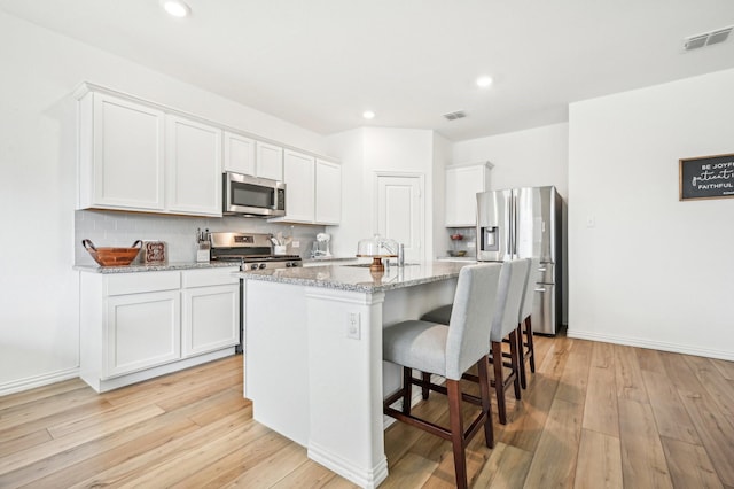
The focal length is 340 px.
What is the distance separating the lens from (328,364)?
1565 millimetres

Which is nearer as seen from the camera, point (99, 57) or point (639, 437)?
point (639, 437)

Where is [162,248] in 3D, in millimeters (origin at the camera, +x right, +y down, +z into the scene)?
(-1891, 37, 3113)

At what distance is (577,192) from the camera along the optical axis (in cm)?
376

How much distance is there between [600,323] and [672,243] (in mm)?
1025

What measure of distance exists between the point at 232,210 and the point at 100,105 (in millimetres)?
1274

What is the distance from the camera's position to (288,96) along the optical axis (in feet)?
12.0

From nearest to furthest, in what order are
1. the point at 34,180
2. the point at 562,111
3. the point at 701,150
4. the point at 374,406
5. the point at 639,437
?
the point at 374,406 → the point at 639,437 → the point at 34,180 → the point at 701,150 → the point at 562,111

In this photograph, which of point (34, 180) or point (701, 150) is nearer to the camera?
point (34, 180)

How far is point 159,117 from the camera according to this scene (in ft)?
9.37

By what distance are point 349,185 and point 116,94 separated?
2728 mm

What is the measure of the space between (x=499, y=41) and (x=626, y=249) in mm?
2466

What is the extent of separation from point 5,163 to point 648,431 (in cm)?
442

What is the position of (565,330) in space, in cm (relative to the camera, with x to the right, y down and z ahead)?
(242, 104, 410)

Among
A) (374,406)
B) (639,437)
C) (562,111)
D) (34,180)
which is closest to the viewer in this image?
(374,406)

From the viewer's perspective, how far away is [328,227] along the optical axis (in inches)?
193

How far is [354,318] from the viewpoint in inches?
57.1

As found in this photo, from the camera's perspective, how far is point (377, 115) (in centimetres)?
419

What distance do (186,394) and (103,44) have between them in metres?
2.80

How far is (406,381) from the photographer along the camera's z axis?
199 centimetres

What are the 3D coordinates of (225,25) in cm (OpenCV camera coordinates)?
(-103, -160, 246)

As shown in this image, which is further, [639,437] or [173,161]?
[173,161]

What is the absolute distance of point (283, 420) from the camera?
1.83 meters
